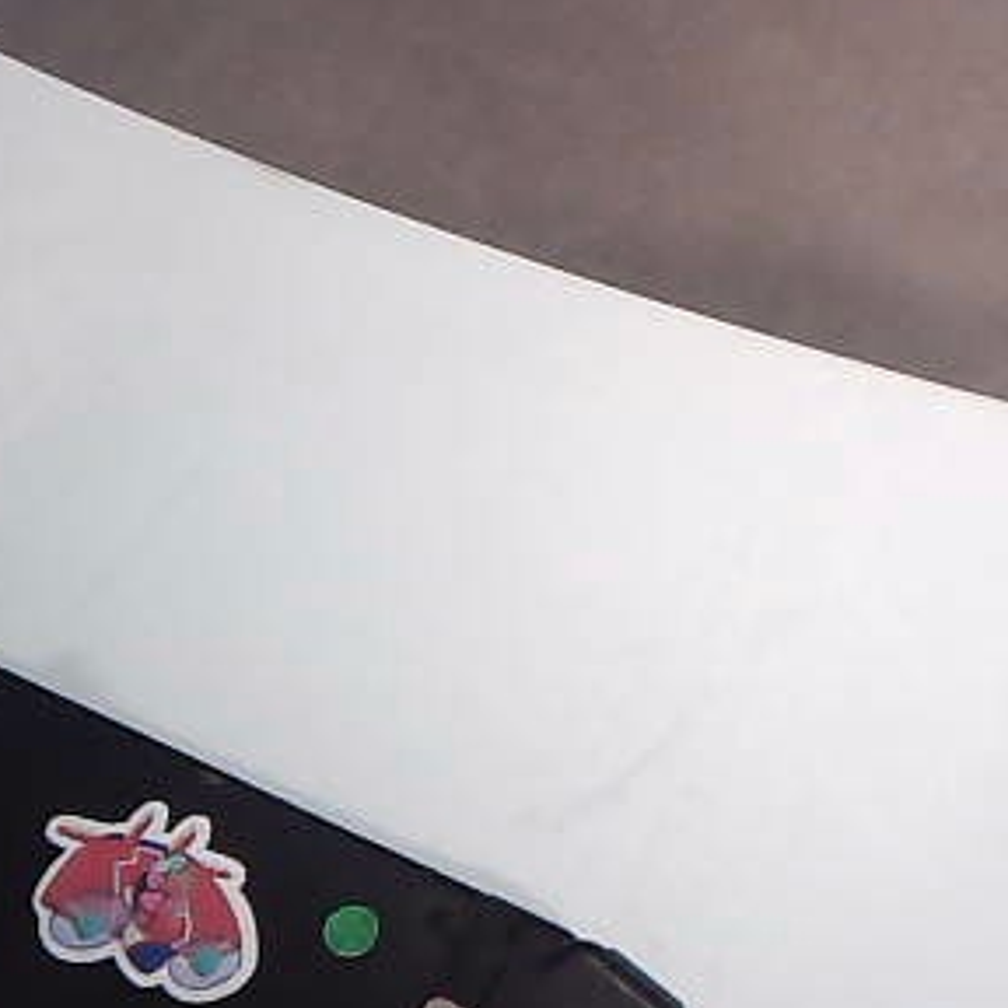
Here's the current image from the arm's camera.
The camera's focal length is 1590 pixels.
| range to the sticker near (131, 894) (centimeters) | 29.2 |
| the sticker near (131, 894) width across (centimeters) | 2.7 |
